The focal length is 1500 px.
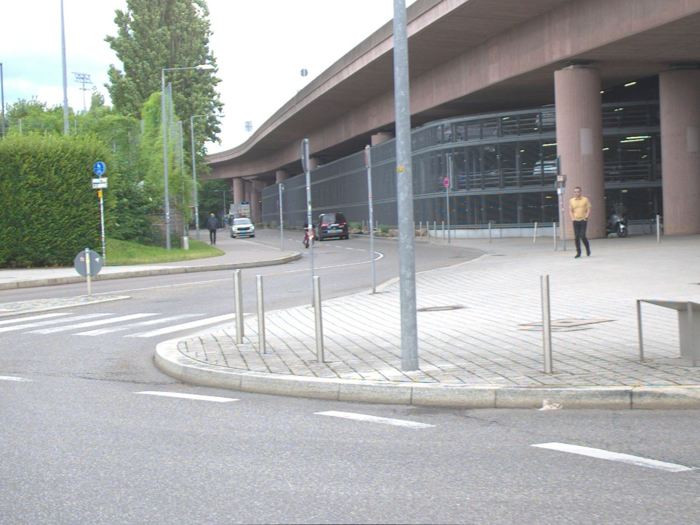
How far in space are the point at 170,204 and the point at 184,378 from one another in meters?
51.9

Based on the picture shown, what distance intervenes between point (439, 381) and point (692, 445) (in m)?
3.72

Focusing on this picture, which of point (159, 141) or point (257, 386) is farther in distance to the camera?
point (159, 141)

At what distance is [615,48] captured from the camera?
59.9 metres

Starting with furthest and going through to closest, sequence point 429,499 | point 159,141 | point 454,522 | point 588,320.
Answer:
point 159,141 > point 588,320 > point 429,499 > point 454,522

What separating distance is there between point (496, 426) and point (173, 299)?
20582 mm

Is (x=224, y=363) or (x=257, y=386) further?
(x=224, y=363)

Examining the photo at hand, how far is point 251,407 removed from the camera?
13.8m

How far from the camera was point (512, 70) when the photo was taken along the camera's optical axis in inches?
2947

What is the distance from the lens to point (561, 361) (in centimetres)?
1376

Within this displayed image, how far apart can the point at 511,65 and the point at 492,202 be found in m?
7.56

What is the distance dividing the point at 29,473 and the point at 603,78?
186 feet

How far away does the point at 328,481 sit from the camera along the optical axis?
30.9ft

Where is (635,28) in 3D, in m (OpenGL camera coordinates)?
(10.85, 8.85, -57.16)

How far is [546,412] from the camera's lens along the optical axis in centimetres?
1271

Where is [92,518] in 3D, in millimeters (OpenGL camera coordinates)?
(-1437, -1421, -8385)

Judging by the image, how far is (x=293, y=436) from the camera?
38.1ft

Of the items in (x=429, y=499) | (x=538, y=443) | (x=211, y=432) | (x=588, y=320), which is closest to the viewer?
(x=429, y=499)

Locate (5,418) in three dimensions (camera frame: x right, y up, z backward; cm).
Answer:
(-309, -138, -1340)

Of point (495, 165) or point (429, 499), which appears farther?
point (495, 165)

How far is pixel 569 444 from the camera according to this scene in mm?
10853

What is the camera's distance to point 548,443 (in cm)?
1088

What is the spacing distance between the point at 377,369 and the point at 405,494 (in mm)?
6304
